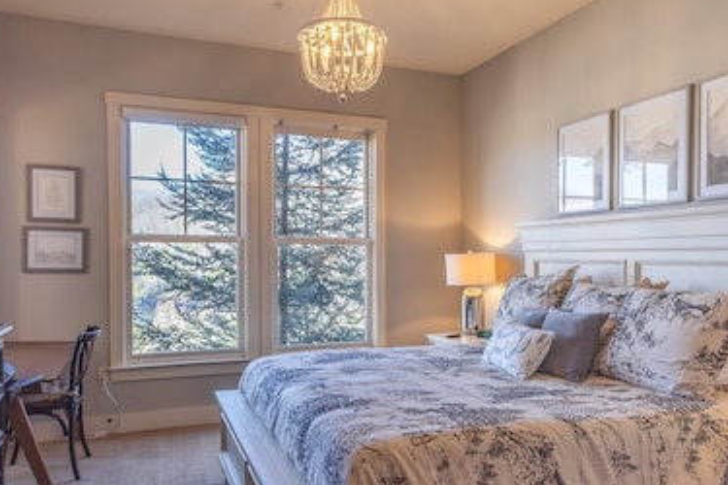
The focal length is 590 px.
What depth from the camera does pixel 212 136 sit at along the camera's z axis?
4.60 meters

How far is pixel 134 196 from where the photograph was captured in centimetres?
438

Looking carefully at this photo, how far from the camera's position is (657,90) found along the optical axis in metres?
3.33

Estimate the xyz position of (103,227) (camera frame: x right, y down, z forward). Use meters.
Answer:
(-1.84, -0.09, 4.24)

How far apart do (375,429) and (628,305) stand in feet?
5.14

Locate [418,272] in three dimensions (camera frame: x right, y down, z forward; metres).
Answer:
(0.48, 0.27, 5.17)

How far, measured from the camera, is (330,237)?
16.1 feet

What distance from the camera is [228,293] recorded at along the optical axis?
4.60 metres

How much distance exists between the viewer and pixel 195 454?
372 centimetres

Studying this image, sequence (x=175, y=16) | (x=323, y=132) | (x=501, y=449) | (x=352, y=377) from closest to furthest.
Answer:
(x=501, y=449)
(x=352, y=377)
(x=175, y=16)
(x=323, y=132)

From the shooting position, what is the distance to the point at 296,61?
477 cm

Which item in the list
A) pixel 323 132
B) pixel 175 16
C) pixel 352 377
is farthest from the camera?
pixel 323 132

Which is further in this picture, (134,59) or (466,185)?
(466,185)

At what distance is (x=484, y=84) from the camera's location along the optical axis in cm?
499

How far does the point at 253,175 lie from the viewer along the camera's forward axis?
462cm

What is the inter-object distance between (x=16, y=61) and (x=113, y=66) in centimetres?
59

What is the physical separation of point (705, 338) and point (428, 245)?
2.98 metres

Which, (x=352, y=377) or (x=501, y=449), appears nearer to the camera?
(x=501, y=449)

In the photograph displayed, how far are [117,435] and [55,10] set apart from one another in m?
2.89

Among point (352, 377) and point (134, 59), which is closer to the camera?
point (352, 377)

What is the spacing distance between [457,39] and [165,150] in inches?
90.9

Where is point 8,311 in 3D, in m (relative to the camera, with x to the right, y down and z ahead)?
(-2.38, 0.47, 3.99)

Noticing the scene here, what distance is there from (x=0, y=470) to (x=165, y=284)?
6.82 ft
